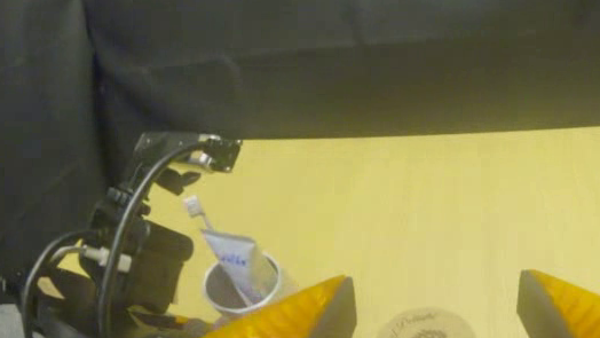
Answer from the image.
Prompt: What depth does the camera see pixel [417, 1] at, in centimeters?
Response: 49.7 centimeters

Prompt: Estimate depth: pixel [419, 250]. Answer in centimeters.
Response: 39.3 centimeters

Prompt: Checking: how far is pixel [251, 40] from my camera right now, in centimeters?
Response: 68.6 centimeters

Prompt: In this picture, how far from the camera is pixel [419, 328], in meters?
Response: 0.306 meters

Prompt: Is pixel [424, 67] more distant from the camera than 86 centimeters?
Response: No

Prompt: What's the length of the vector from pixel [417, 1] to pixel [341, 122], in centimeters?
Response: 29.7 centimeters

